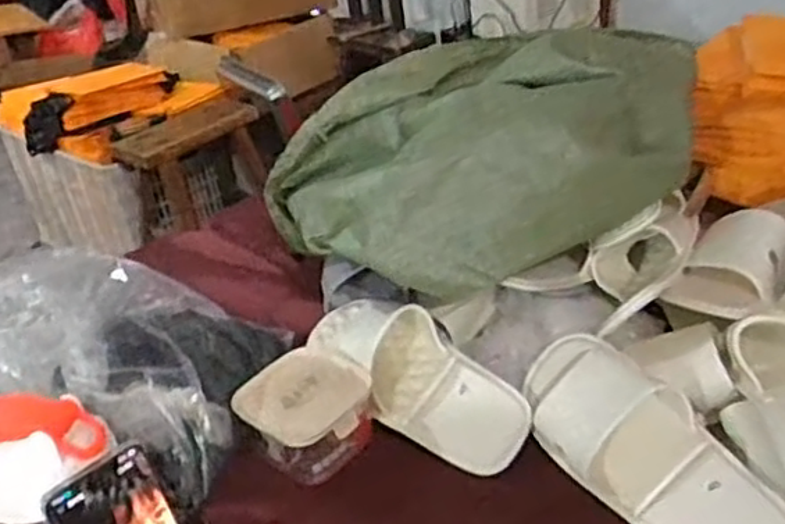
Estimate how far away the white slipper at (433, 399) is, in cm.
84.3
